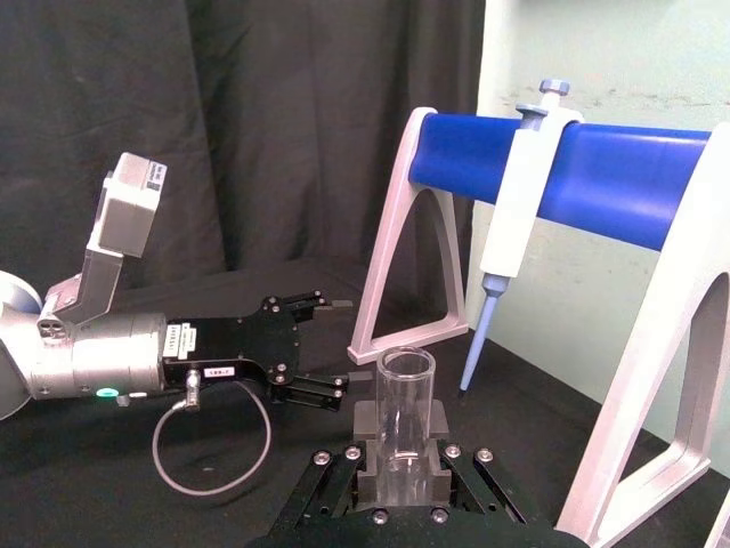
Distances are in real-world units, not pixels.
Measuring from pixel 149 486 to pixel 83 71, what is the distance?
516 mm

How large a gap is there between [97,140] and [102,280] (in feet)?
1.473

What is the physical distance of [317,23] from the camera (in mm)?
692

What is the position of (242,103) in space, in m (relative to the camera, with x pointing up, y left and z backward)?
(0.265, 0.188, -0.691)

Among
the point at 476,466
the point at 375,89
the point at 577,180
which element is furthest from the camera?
the point at 375,89

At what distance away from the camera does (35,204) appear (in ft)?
1.986

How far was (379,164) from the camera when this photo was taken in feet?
2.666

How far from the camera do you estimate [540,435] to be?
0.421 meters

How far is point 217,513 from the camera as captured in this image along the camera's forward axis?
0.341 meters

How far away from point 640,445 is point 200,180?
65.5cm

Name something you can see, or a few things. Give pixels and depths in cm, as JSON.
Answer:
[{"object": "black curtain", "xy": [228, 113], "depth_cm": 68.7}]

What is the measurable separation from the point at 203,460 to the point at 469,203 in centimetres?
67.7

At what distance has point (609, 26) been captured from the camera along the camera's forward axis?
63.5cm

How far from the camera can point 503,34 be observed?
78.3 centimetres

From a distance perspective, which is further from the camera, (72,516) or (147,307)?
(147,307)

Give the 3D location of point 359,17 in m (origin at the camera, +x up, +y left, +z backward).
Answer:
(0.410, 0.007, -0.712)

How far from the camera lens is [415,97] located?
791 mm
